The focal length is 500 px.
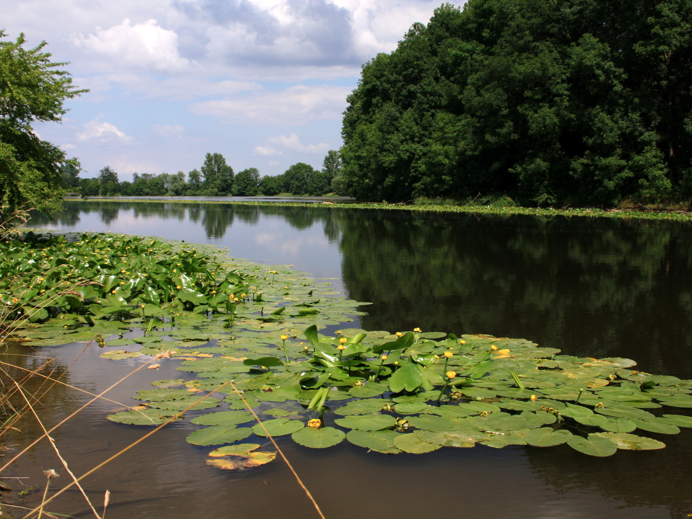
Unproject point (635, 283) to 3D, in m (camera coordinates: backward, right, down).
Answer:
(-8.20, 4.73, 0.40)

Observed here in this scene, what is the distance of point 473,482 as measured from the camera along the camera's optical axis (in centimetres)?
267

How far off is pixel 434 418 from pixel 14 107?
14.2 m

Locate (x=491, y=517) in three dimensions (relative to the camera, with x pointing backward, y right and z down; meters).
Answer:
(-2.40, 0.70, 1.24)

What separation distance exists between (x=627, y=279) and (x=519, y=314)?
344 cm

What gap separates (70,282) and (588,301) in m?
6.89

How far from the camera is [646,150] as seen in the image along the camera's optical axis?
2578cm

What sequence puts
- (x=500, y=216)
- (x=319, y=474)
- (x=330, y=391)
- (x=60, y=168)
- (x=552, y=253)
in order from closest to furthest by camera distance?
(x=319, y=474) → (x=330, y=391) → (x=552, y=253) → (x=60, y=168) → (x=500, y=216)

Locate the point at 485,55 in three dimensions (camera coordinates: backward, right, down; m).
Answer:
(-37.30, 10.40, -15.19)

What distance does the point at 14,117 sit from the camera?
42.6ft

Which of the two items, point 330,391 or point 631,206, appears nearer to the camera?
point 330,391

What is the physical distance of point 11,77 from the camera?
12.3 meters

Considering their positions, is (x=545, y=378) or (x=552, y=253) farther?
(x=552, y=253)

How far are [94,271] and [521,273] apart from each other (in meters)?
7.27

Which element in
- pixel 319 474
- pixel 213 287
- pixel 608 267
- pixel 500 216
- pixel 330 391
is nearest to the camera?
pixel 319 474

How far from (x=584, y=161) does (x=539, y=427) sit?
93.2ft

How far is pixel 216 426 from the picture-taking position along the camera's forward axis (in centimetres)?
319

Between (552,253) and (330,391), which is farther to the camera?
(552,253)

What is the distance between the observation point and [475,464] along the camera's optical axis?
112 inches

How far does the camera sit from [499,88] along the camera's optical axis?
3119 cm

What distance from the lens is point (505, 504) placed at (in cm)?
250

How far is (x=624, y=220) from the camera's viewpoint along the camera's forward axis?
21373 mm

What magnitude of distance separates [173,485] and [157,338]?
2.83 metres
